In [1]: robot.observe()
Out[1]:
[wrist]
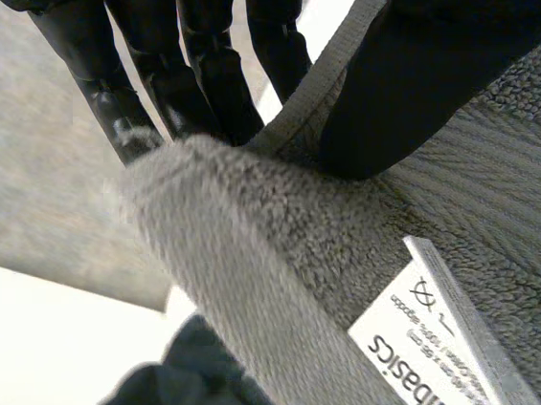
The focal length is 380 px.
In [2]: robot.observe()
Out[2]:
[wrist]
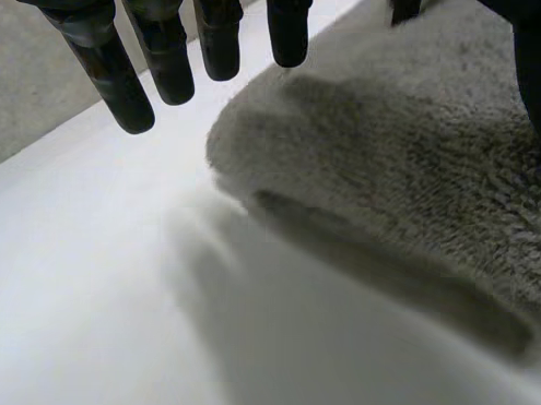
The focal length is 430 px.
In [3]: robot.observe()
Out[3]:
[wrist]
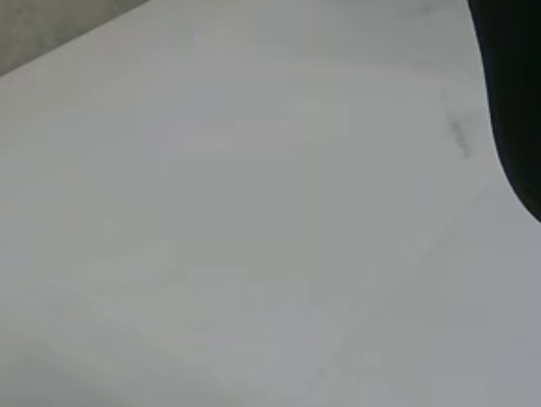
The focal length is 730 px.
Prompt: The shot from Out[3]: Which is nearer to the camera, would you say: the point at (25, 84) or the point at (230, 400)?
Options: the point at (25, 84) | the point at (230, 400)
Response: the point at (230, 400)

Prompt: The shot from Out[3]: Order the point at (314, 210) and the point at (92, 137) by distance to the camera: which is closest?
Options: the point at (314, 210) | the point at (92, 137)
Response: the point at (314, 210)

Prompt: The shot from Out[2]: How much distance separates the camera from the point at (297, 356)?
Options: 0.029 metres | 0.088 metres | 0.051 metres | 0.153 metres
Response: 0.153 metres

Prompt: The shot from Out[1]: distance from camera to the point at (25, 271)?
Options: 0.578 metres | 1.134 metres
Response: 0.578 metres

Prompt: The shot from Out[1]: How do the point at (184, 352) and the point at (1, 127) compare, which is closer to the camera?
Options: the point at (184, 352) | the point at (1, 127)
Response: the point at (184, 352)

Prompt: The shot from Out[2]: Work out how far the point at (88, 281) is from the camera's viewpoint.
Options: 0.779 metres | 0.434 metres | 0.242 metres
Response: 0.242 metres

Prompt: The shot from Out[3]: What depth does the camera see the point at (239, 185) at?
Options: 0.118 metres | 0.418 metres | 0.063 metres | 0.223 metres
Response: 0.418 metres

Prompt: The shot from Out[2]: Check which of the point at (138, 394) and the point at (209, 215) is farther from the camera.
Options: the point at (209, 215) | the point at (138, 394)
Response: the point at (209, 215)

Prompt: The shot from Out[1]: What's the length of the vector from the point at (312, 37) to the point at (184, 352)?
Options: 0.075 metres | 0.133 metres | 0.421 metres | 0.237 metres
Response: 0.421 metres

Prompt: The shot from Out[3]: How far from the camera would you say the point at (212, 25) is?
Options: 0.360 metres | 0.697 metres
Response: 0.697 metres

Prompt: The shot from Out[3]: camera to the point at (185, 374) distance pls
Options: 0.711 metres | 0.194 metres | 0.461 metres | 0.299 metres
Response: 0.299 metres

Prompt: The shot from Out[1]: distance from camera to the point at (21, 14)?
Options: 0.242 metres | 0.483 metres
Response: 0.483 metres

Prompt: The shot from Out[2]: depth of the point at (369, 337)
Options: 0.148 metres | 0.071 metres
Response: 0.148 metres

